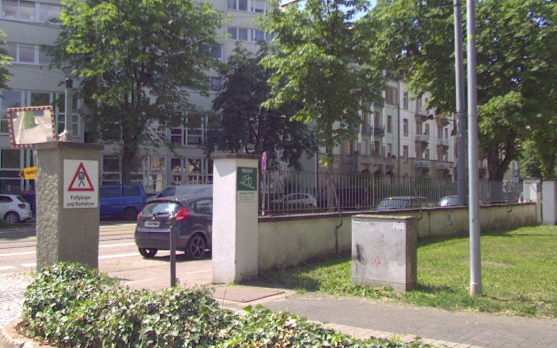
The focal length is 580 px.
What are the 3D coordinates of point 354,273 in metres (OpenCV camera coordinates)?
(1.14, 1.48, 9.15)

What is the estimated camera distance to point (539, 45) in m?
29.6

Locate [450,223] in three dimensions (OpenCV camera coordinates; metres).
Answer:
(4.42, 1.24, 15.85)

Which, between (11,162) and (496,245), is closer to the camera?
(496,245)

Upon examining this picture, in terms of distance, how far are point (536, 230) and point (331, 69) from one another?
8156 millimetres

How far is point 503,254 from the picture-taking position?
12.2m

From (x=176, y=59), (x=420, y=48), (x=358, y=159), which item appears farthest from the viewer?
(x=358, y=159)

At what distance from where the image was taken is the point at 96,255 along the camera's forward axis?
6.35 m

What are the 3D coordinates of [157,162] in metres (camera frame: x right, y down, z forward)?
(-10.00, -0.88, 47.15)

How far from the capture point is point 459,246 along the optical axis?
13.3m

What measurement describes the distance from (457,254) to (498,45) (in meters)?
21.9

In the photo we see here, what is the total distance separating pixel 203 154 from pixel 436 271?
39910mm

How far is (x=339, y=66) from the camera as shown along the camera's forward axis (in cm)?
1964

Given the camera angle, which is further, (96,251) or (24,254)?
(24,254)

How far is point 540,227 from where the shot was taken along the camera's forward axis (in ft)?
71.1

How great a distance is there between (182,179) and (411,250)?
4069cm

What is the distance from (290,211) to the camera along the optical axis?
1006 cm

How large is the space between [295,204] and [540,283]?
390 cm

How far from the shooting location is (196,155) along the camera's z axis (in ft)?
157

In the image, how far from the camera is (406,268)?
763 cm

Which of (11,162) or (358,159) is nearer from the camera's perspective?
(11,162)

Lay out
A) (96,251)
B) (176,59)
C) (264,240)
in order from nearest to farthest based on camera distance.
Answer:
(96,251), (264,240), (176,59)

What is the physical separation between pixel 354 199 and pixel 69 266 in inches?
239
